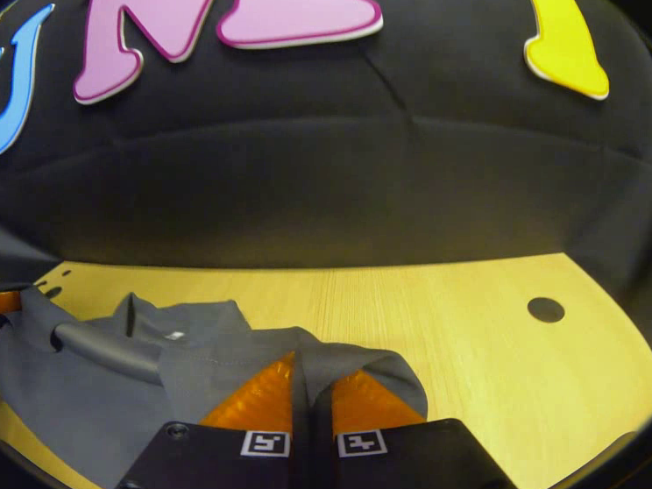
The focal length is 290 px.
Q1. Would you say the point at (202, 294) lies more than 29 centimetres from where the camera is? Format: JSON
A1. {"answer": true}

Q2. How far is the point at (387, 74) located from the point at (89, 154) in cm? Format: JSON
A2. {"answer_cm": 38.2}

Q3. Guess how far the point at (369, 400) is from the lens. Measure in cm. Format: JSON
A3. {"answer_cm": 9.7}

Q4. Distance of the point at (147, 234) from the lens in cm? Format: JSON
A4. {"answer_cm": 37.0}

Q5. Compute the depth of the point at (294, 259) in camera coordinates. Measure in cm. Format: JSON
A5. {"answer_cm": 39.2}

